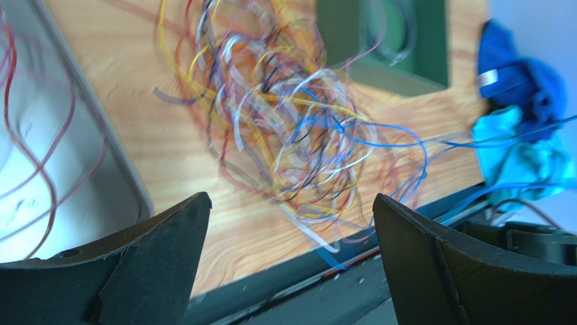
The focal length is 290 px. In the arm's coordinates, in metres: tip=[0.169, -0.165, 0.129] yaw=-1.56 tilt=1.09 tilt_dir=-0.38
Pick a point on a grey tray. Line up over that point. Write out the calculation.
Grey tray: at (72, 165)
Going straight down, the gripper lands at: (206, 197)
Offset right in the picture ≈ -0.094 m
Offset up in the picture ≈ 0.021 m
Picture right, in the arm's axes = (cos(yaw), sin(yaw)) = (cos(-1.56), sin(-1.56)) = (0.011, -1.000)
Picture up, in the arm's axes = (-sin(yaw), cos(yaw)) = (1.000, 0.011)
Move = offset right × picture right + offset up × picture up = -0.094 × (0.011, -1.000) + 0.021 × (1.000, 0.011) = (0.020, 0.094) m
Target = tip + move = (0.169, -0.165) + (0.020, 0.094) = (0.189, -0.071) m
Length of the move = √(0.020² + 0.094²) = 0.096 m
Already lined up (within 0.02 m)? 0.096 ≥ 0.02, so no
